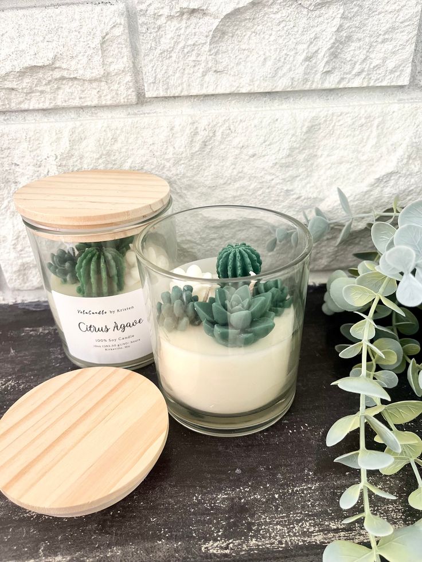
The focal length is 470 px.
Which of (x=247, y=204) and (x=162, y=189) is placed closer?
(x=162, y=189)

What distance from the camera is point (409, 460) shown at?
30 cm

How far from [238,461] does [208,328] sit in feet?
0.35

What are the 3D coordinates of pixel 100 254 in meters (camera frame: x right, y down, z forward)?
(-0.09, -0.02, 0.40)

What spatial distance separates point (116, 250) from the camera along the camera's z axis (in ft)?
1.32

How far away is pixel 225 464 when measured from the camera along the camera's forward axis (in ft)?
1.15

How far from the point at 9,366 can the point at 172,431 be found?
19cm

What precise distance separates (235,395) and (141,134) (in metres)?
0.28

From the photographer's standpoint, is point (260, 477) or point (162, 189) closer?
point (260, 477)

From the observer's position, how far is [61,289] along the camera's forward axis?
1.38 feet

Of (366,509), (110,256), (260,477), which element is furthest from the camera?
(110,256)

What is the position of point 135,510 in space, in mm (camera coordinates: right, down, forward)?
(-51, 156, 316)

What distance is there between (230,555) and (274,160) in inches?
14.3

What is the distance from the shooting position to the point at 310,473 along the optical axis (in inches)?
13.4

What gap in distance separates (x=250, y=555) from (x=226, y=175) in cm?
35

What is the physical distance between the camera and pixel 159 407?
359mm

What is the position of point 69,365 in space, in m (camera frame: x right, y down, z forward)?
(-0.14, 0.08, 0.46)

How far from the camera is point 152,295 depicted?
360 millimetres

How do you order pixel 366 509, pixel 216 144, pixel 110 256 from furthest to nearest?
1. pixel 216 144
2. pixel 110 256
3. pixel 366 509

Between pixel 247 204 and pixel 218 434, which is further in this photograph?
pixel 247 204

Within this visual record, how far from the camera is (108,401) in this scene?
0.37 meters

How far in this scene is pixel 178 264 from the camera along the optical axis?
0.44m

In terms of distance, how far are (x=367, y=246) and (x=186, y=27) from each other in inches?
12.0
